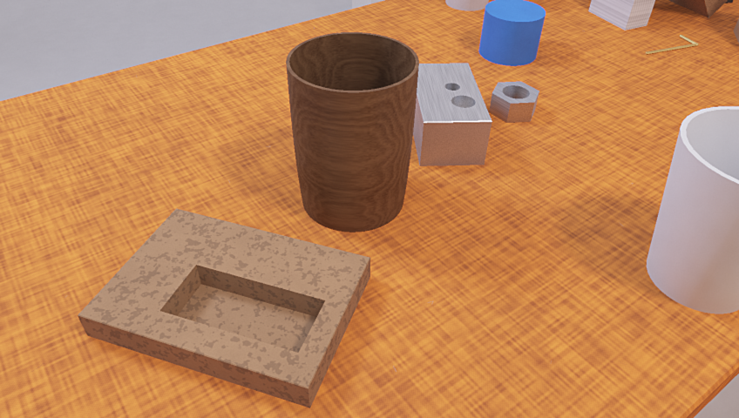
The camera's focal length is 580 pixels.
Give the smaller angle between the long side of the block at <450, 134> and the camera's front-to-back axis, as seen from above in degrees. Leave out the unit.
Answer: 4
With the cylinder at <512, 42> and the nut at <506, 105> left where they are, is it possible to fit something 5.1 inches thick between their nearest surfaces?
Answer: no
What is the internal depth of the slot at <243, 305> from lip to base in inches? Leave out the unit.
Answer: 0.7
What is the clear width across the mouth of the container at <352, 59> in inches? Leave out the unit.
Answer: 3.1
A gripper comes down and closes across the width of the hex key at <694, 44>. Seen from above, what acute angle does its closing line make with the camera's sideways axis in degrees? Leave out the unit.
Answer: 69
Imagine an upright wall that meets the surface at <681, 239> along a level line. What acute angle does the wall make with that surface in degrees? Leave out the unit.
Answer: 8
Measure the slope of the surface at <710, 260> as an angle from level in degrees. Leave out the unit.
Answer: 82
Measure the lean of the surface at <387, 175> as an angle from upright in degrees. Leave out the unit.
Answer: 2
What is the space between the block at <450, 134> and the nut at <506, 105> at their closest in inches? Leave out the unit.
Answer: 0.8
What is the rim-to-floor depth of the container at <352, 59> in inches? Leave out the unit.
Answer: 4.2
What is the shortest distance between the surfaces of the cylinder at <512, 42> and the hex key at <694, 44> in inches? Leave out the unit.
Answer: 4.7
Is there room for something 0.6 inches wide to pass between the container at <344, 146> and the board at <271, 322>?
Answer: yes
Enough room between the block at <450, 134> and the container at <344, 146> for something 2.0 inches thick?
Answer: no
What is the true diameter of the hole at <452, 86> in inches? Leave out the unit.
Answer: 0.5
